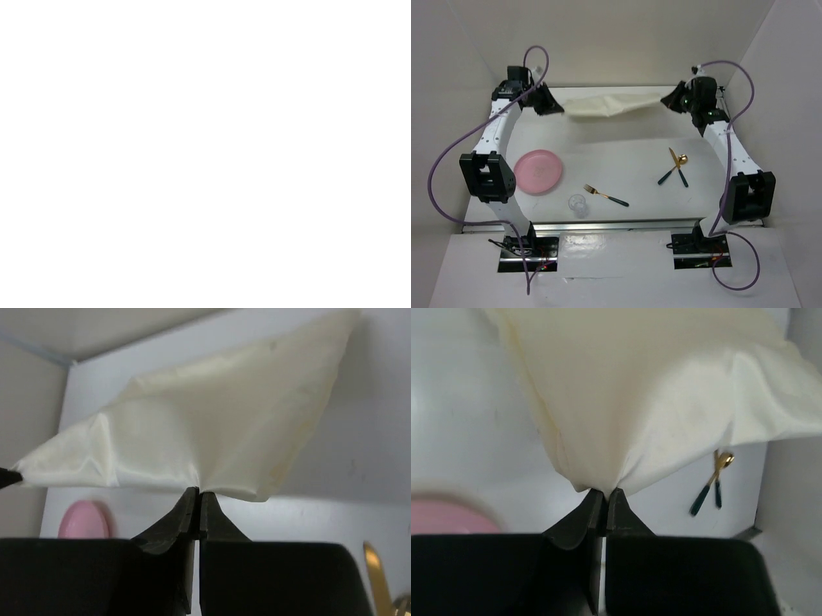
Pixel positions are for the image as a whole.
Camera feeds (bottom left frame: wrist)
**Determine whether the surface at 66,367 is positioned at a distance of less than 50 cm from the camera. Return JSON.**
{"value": false}

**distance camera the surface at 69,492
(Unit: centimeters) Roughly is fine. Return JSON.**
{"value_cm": 73}

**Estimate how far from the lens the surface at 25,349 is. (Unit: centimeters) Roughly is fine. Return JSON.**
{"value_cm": 73}

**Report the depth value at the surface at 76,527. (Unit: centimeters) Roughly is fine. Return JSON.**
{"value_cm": 67}

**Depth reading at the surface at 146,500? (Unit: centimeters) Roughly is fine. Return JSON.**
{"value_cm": 54}

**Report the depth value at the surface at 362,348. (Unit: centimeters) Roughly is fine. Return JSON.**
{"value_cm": 35}

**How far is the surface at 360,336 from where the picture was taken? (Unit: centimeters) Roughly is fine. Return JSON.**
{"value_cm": 36}

